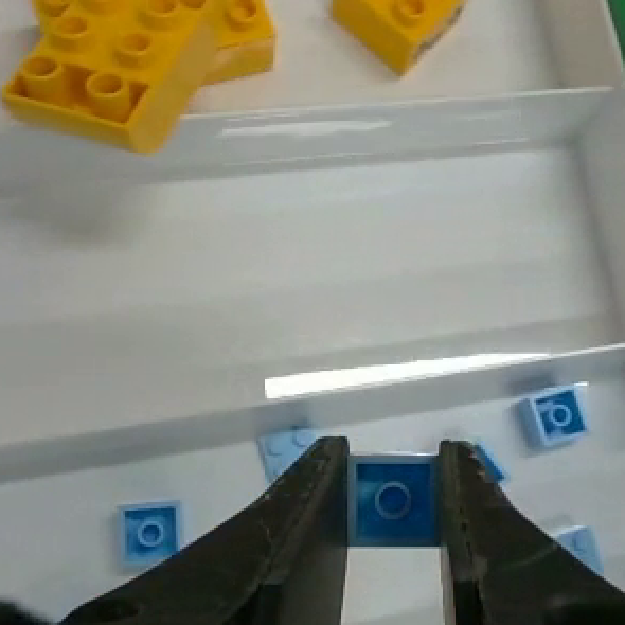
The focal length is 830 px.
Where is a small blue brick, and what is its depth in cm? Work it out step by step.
Location: (395, 513)
Edge pixels: (395, 456), (395, 545)
Size in pixels = 545 - 456 = 89 px
Actual size ~ 1.5 cm
Distance = focal length * actual size / size in pixels = 830 * 1.5 / 89 = 14.0 cm
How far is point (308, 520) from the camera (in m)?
0.103
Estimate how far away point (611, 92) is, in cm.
25.4
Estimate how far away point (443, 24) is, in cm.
26.6
